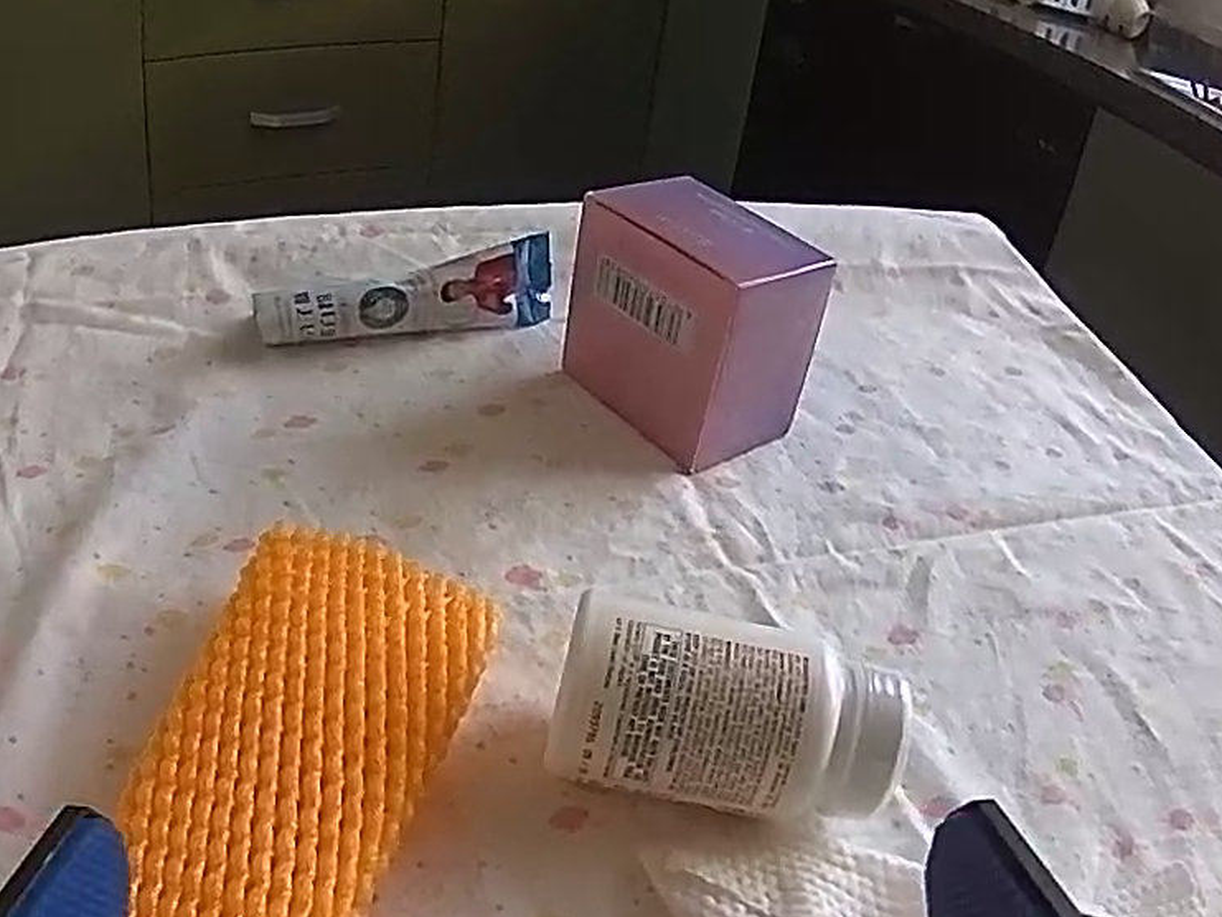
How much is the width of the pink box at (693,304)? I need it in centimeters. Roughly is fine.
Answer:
9 centimeters
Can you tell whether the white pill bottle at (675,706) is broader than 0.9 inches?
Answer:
Yes
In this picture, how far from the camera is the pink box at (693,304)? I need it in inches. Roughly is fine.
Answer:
13 inches
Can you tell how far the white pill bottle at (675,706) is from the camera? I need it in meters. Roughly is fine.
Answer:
0.22 meters
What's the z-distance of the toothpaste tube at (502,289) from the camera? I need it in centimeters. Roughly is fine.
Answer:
40 centimeters
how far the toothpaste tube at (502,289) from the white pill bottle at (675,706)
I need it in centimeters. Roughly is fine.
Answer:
23 centimeters
